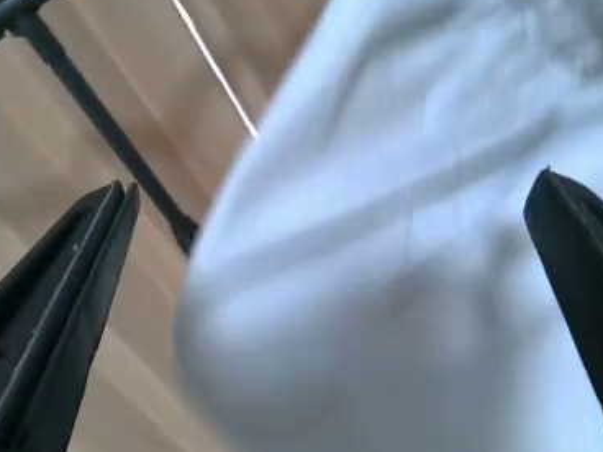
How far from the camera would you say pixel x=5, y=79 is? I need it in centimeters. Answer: ~64.9 cm
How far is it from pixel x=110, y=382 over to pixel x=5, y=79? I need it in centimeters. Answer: ~53.1 cm
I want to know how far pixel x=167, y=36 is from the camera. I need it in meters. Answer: ~0.686 m
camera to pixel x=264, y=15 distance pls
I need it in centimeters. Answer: ~71.5 cm
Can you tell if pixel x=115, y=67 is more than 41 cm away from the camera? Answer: yes
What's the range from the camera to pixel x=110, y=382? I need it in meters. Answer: ~0.922 m
